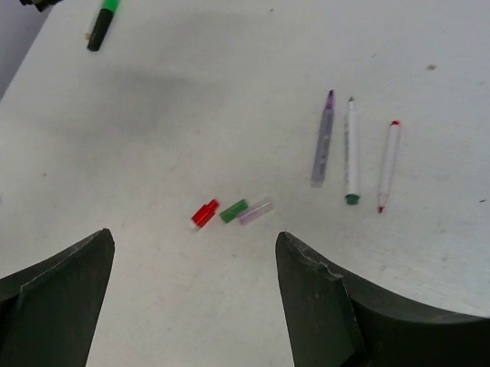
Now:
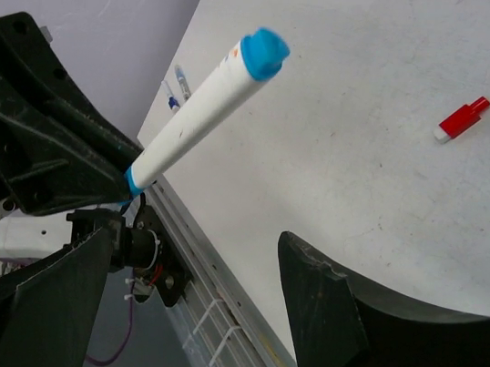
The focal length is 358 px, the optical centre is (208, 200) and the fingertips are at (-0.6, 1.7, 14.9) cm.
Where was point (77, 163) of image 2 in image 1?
out of view
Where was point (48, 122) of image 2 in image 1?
out of view
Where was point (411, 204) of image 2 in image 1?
[179, 278]
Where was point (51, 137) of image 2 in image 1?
out of view
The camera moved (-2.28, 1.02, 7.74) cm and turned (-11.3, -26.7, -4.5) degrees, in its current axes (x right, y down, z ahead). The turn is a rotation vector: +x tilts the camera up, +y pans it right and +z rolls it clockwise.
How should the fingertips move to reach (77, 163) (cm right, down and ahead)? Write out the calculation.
Match in image 1: out of view, so can't triangulate
Depth ≈ 16.8 cm
Right of the camera = (x - centre x) * depth / focal length = (77 - 208) * 16.8 / 358 = -6.1 cm
Down from the camera = (y - centre y) * depth / focal length = (163 - 200) * 16.8 / 358 = -1.7 cm
From the fingertips = (right, down, depth) - fingertips = (-6.1, -1.7, 16.8) - (-0.6, 1.7, 14.9) = (-5.5, -3.4, 1.9) cm
If I closed now, would that point be between the fingertips? no
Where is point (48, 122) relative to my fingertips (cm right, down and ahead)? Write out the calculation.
Match in image 1: out of view, so can't triangulate
Depth ≈ 17.0 cm
Right of the camera = (x - centre x) * depth / focal length = (48 - 208) * 17.0 / 358 = -7.6 cm
Down from the camera = (y - centre y) * depth / focal length = (122 - 200) * 17.0 / 358 = -3.7 cm
From the fingertips = (right, down, depth) - fingertips = (-7.6, -3.7, 17.0) - (-0.6, 1.7, 14.9) = (-7.0, -5.4, 2.1) cm
If I closed now, would that point be between the fingertips? no
